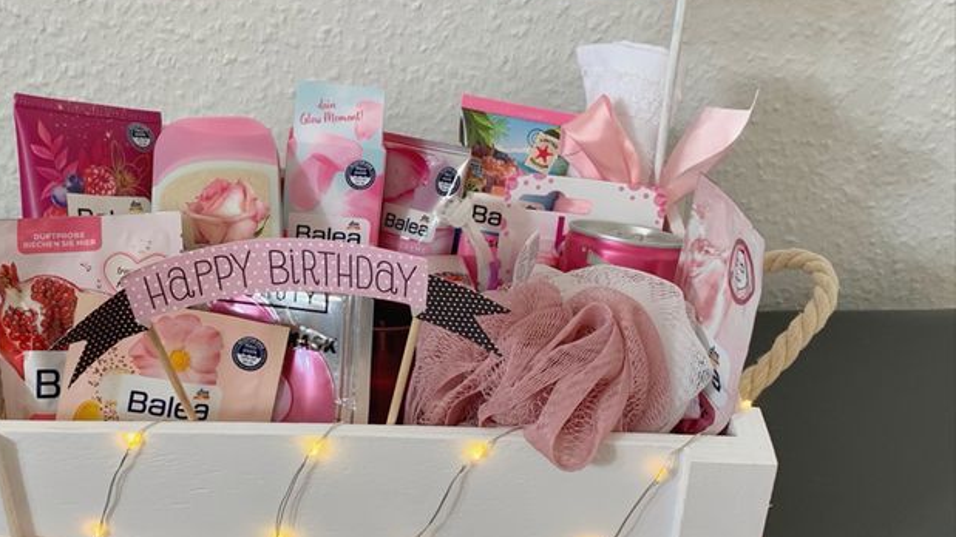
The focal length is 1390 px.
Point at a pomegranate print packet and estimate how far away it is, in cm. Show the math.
Position in the image: (56, 289)
Edges: (2, 395), (115, 215)
Size in pixels = √((115 − 2)² + (395 − 215)²) = 213 px
Real size ≈ 10.7 cm
Depth = focal length × real size / size in pixels = 1390 × 10.7 / 213 = 69.8 cm
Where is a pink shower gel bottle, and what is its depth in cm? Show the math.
Position in the image: (218, 179)
Edges: (164, 125), (275, 235)
Size in pixels = √((275 − 164)² + (235 − 125)²) = 156 px
Real size ≈ 8.1 cm
Depth = focal length × real size / size in pixels = 1390 × 8.1 / 156 = 72.2 cm
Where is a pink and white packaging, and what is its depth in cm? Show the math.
Position in the image: (720, 297)
Edges: (714, 182), (720, 432)
Size in pixels = √((720 − 714)² + (432 − 182)²) = 250 px
Real size ≈ 12.0 cm
Depth = focal length × real size / size in pixels = 1390 × 12.0 / 250 = 66.7 cm
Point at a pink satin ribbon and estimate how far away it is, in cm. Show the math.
Position in the image: (623, 161)
Edges: (558, 151), (734, 142)
Size in pixels = √((734 − 558)² + (151 − 142)²) = 176 px
Real size ≈ 9.7 cm
Depth = focal length × real size / size in pixels = 1390 × 9.7 / 176 = 76.6 cm
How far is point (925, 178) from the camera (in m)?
0.933
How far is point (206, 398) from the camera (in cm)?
67.4
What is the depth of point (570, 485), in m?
0.637
